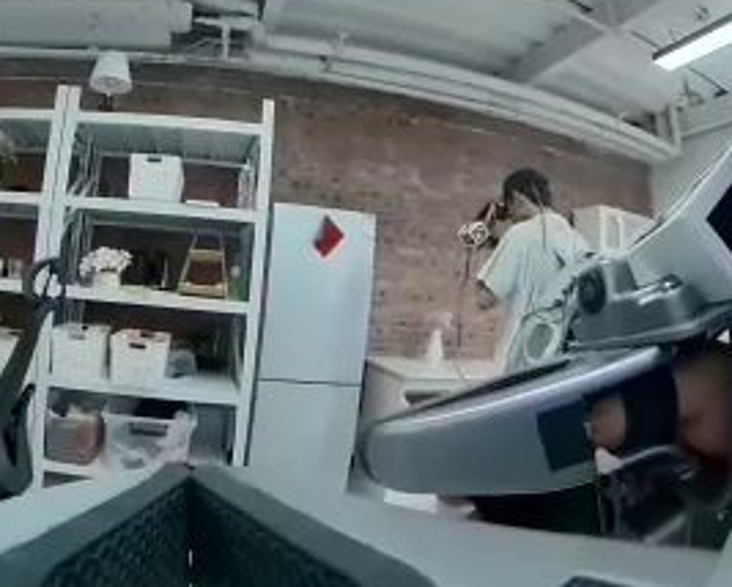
**Find the distance between the surface at x=264, y=352 and the camera. I need it in meters.**
Around 1.93 meters.

**What distance is the surface at x=174, y=218 from the camera at? I need it in meters.**
It's roughly 1.78 meters from the lens.

**What's the distance from my viewpoint to the surface at x=281, y=209? I need it in meters.**
Depth: 1.94 meters.

**What distance separates the surface at x=234, y=91 from the camera? I need it in meters.**
Estimated at 2.43 meters.

**Which has the larger depth value, the surface at x=461, y=179 or the surface at x=519, y=281?**
I'd go with the surface at x=461, y=179.

**Estimate how far the surface at x=15, y=48 lies from the surface at x=234, y=91 in the physical scene. I need it in meters.**
My estimate is 1.51 meters.

**Estimate how far from the lens the surface at x=15, y=48 is. I need it in meters.**
Looks like 1.67 meters.

